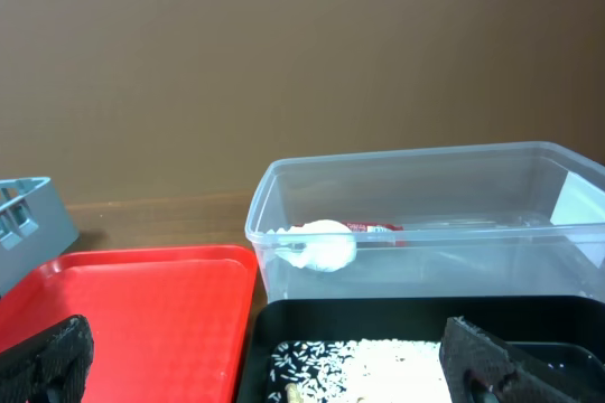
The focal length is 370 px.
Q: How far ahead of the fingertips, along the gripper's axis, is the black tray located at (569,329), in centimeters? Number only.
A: 14.2
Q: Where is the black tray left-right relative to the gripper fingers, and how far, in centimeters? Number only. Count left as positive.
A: -23.4
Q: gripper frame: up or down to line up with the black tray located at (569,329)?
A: down
